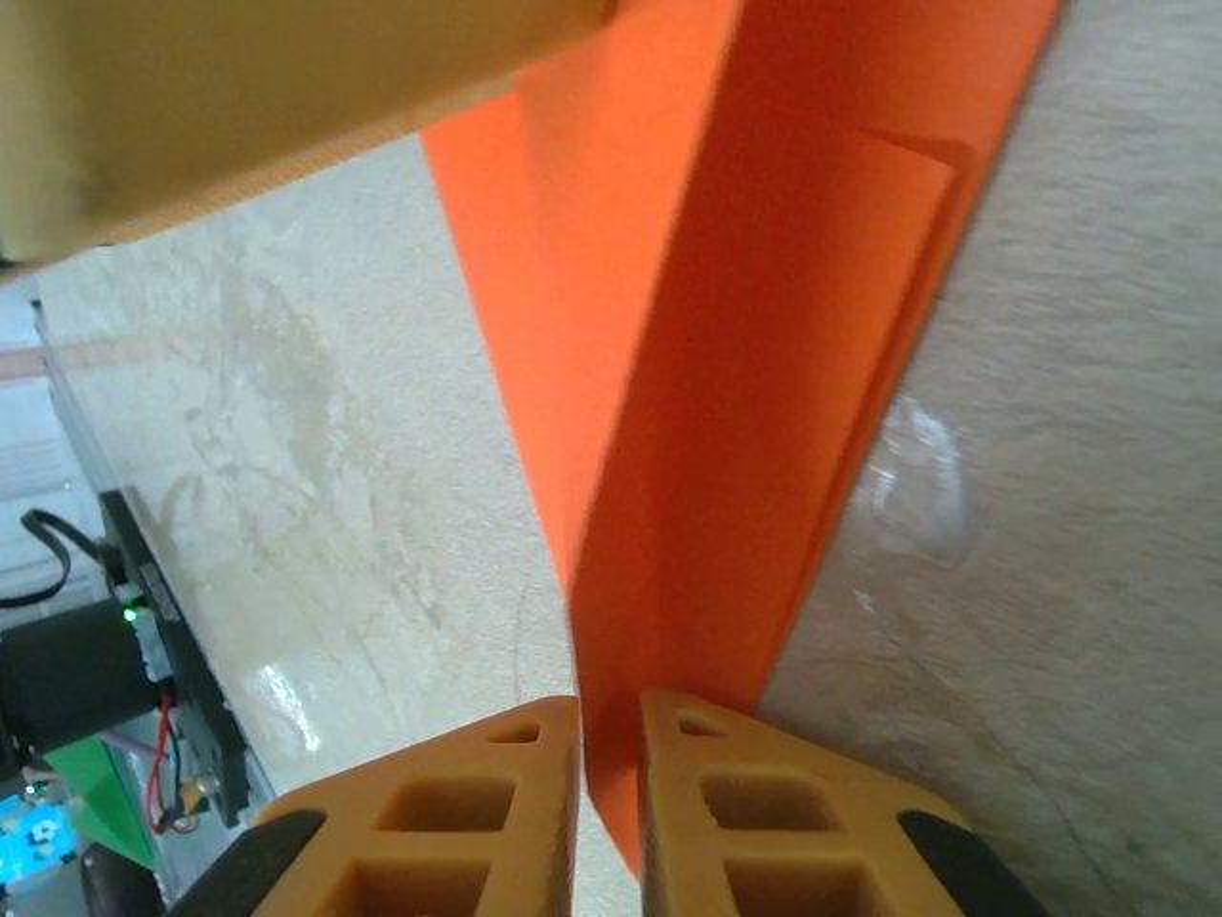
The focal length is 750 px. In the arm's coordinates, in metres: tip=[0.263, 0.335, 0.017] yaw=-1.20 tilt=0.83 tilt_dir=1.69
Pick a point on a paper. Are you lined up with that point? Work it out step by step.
Paper: pixel (764, 383)
Going straight down, the gripper lands at: (612, 725)
Error right in the picture ≈ 0.017 m
Error up in the picture ≈ 0.045 m
Picture right, in the arm's axes = (cos(yaw), sin(yaw)) = (cos(-1.20), sin(-1.20)) = (0.362, -0.932)
Picture up, in the arm's axes = (-sin(yaw), cos(yaw)) = (0.932, 0.362)
Move = error right × picture right + error up × picture up = 0.017 × (0.362, -0.932) + 0.045 × (0.932, 0.362) = (0.048, 0.000) m
Goal = tip + move = (0.263, 0.335) + (0.048, 0.000) = (0.311, 0.335) m
Length of the move = √(0.048² + 0.000²) = 0.048 m
Lined up (within 0.02 m)? 0.048 ≥ 0.02, so no
